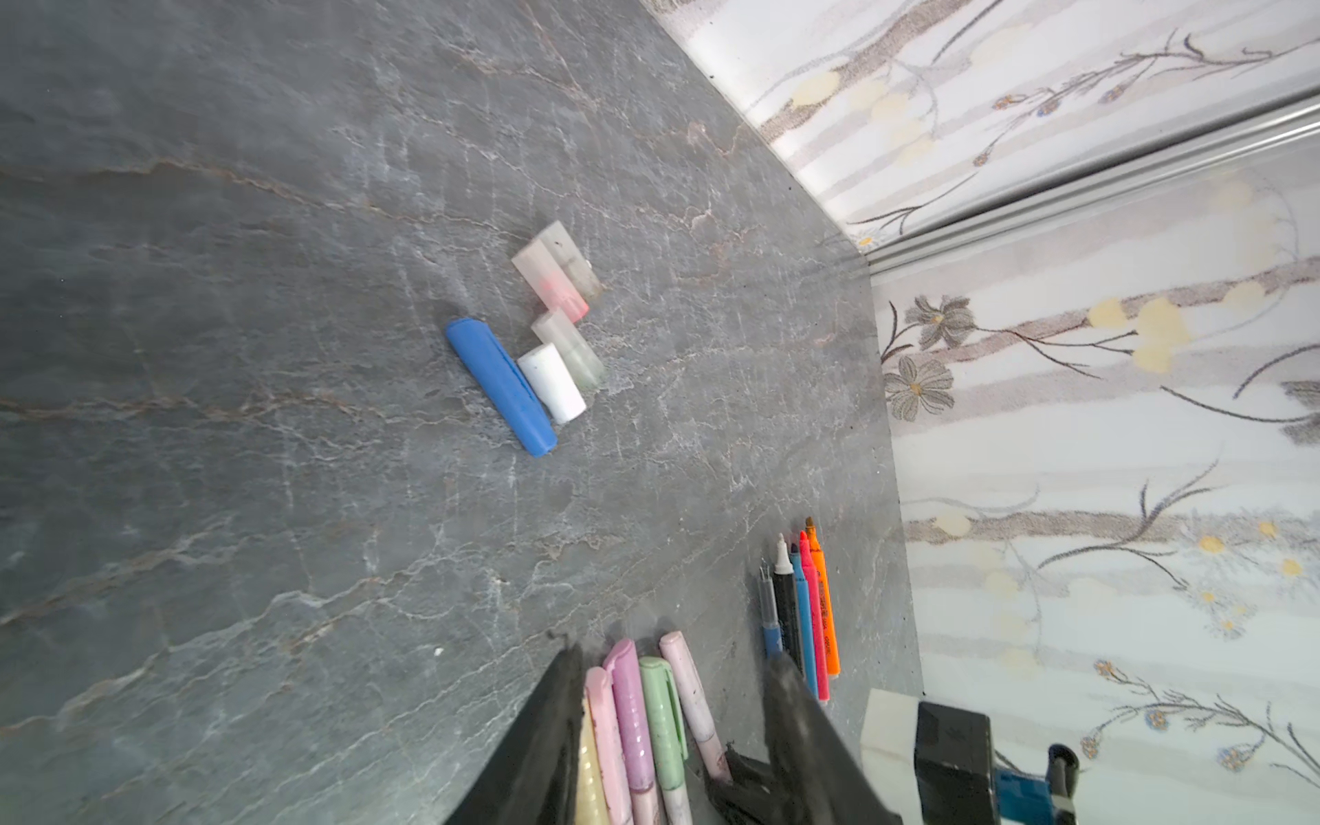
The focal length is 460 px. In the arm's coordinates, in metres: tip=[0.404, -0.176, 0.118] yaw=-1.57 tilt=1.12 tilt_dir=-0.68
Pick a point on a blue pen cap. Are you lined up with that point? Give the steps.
Blue pen cap: at (474, 342)
Spot straight below the gripper: (434, 630)
Offset right in the picture ≈ -0.006 m, after correcting for the viewing angle (in raw pixels, the point is right of the landing spot)
Offset up in the picture ≈ 0.092 m
Picture right, in the arm's axes = (cos(yaw), sin(yaw)) = (cos(-1.57), sin(-1.57)) = (0.001, -1.000)
Picture up, in the arm's axes = (-sin(yaw), cos(yaw)) = (1.000, 0.001)
Move = offset right × picture right + offset up × picture up = -0.006 × (0.001, -1.000) + 0.092 × (1.000, 0.001) = (0.092, 0.006) m
Goal = tip + move = (0.404, -0.176) + (0.092, 0.006) = (0.496, -0.170) m
Length of the move = √(0.092² + 0.006²) = 0.092 m
Lined up (within 0.02 m)? 0.092 ≥ 0.02, so no
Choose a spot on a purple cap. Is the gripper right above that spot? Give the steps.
Purple cap: at (621, 663)
Spot straight below the gripper: (434, 630)
Offset right in the picture ≈ 0.079 m
Offset up in the picture ≈ -0.019 m
Picture right, in the arm's axes = (cos(yaw), sin(yaw)) = (cos(-1.57), sin(-1.57)) = (0.001, -1.000)
Picture up, in the arm's axes = (-sin(yaw), cos(yaw)) = (1.000, 0.001)
Move = offset right × picture right + offset up × picture up = 0.079 × (0.001, -1.000) + (-0.019) × (1.000, 0.001) = (-0.019, -0.079) m
Goal = tip + move = (0.404, -0.176) + (-0.019, -0.079) = (0.385, -0.255) m
Length of the move = √((-0.019)² + (-0.079)²) = 0.081 m
Lined up (within 0.02 m)? 0.081 ≥ 0.02, so no
